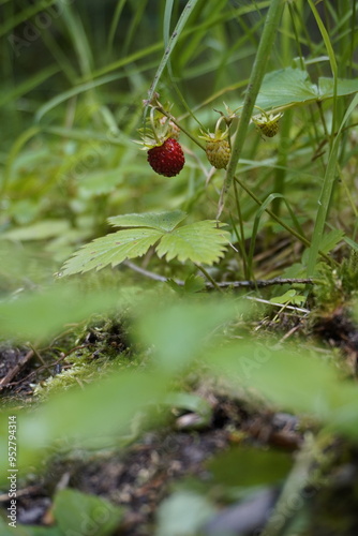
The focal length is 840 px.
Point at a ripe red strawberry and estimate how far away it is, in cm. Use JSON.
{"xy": [167, 158], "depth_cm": 25.7}
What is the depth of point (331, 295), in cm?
24.3
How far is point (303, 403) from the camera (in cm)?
18.4
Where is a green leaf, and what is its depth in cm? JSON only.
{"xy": [148, 236], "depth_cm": 25.9}
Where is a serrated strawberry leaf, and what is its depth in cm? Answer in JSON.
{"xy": [112, 250], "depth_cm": 25.7}
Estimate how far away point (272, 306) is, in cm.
26.5
